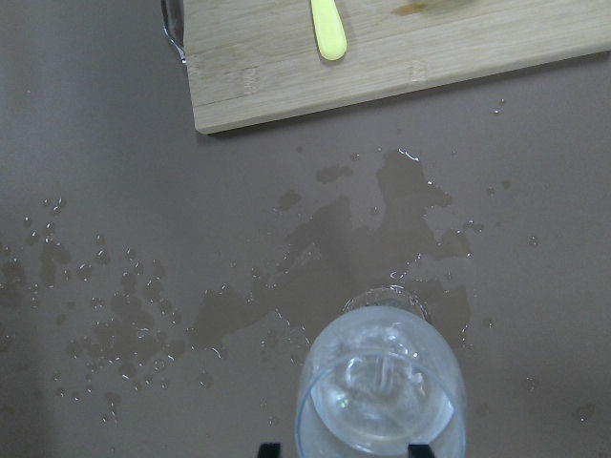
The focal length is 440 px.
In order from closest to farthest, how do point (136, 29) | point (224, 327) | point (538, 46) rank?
point (538, 46), point (224, 327), point (136, 29)

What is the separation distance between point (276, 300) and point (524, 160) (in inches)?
8.83

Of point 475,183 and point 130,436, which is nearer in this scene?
point 475,183

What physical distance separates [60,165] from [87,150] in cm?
3.1

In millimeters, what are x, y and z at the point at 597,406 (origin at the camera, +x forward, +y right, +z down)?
(321, 212, 131)

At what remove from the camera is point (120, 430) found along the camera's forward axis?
1.289 feet

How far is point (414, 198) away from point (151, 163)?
0.232m

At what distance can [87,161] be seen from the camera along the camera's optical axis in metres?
0.409

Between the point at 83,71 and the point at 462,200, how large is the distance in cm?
36.0

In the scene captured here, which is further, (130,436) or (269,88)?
(130,436)

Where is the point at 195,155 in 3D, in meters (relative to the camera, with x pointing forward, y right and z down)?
(0.389, -0.098, -0.064)

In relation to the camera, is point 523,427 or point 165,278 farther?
point 165,278

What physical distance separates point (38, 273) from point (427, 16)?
40.9 cm

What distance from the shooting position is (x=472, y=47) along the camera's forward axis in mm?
332

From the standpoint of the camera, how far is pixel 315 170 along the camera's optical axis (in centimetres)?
36.7

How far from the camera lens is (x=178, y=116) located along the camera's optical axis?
393 mm

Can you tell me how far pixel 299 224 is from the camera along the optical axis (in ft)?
1.209

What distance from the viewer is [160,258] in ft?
1.284

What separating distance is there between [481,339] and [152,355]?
0.907 ft

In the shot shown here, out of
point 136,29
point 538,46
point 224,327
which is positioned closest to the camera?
point 538,46

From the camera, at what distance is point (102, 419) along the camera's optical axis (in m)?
0.397

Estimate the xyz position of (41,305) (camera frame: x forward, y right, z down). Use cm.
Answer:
(41.4, -24.9, 7.4)

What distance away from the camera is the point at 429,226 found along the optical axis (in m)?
0.348
